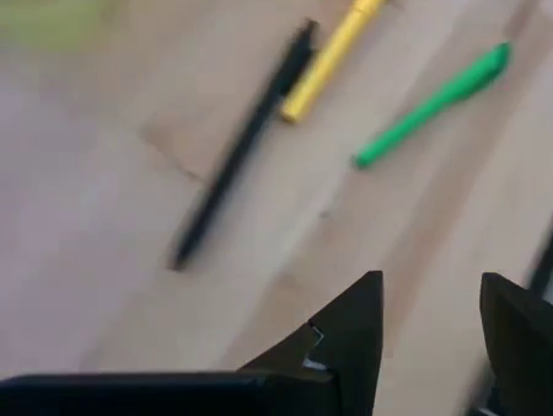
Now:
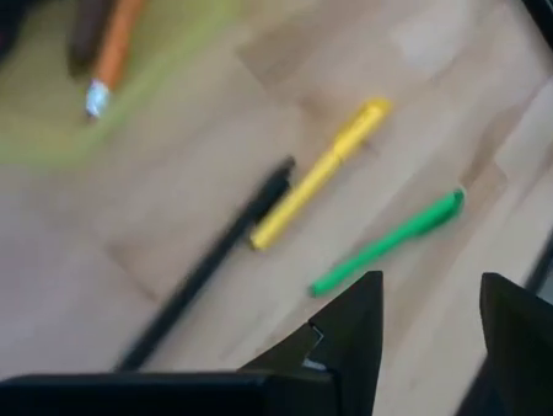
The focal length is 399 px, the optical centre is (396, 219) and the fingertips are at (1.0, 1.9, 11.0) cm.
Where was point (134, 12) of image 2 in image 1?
out of view
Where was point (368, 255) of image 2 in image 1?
[409, 124]
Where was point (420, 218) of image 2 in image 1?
[460, 81]
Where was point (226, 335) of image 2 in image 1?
[278, 211]
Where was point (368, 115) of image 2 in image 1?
out of view
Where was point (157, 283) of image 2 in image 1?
[197, 163]
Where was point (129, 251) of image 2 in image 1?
[161, 133]
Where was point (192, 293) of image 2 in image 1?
[230, 175]
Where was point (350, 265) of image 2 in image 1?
[393, 134]
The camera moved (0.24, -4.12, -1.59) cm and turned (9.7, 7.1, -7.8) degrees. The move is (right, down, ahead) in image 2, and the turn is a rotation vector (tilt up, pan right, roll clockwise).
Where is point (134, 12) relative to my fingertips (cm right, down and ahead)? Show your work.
Match in image 1: out of view, so can't triangulate
Depth ≈ 19.8 cm
Right of the camera ≈ -13.2 cm
Down from the camera ≈ -10.4 cm
Offset = (right, down, depth) - fingertips = (-13.2, -10.4, 19.8) - (1.0, 1.9, 11.0) = (-14.2, -12.3, 8.8) cm
Would closing now pinch that exact spot? no
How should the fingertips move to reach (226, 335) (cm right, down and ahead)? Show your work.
Match in image 1: (278, 211)
Lens distortion: small
Without the rotation = (278, 211) rotated by (-9.7, -7.1, 7.8) degrees = (218, 260)
Disparity in y = 260 - 335 = -75 px
Pixels from centre = 260 - 219 = 41 px
Depth = (focal length · move down - pixels from centre · move ahead) / disparity = (399 · (-4.12) - 41 · (-1.59)) / (-75) = (-1643.88 - (-65.19)) / (-75) = -1578.69 / (-75) = 21.0 cm
Right of the camera = (x - centre x) · depth / focal length = (226 - 396) · 21.0 / 399 = -8.9 cm
Down from the camera = (y - centre y) · depth / focal length = (335 - 219) · 21.0 / 399 = 6.1 cm
Offset = (right, down, depth) - fingertips = (-8.9, 6.1, 21.0) - (1.0, 1.9, 11.0) = (-9.9, 4.2, 10.0) cm
Would closing now pinch that exact spot? no
